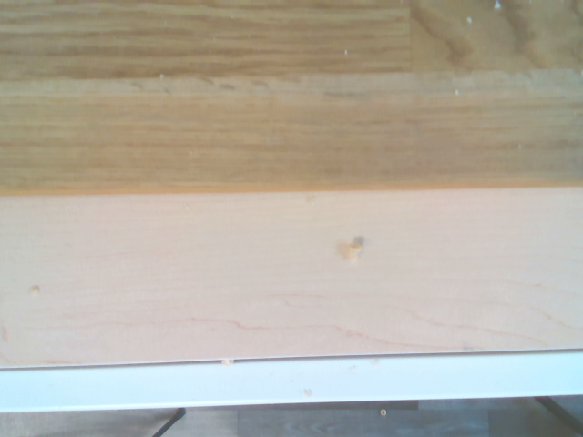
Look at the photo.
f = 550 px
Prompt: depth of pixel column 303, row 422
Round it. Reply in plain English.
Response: 93 centimetres or so.

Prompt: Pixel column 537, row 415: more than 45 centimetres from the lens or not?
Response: yes

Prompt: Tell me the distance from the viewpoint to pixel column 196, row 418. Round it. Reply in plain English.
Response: Its depth is about 93 centimetres.

